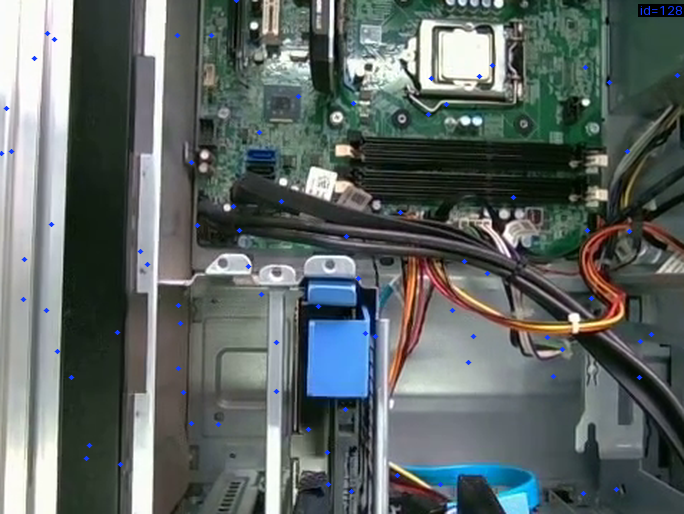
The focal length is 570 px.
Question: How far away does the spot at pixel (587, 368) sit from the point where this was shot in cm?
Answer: 29.5 cm.

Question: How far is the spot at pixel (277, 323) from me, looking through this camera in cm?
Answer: 19.7 cm.

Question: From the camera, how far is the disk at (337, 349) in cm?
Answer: 19.2 cm.

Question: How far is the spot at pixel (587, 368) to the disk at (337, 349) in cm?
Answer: 16.9 cm.

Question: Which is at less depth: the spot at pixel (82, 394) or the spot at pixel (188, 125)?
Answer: The spot at pixel (82, 394).

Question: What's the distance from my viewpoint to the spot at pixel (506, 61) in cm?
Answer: 34.4 cm.

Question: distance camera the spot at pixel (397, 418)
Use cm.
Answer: 34.6 cm.

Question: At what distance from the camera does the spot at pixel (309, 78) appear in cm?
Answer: 34.2 cm.

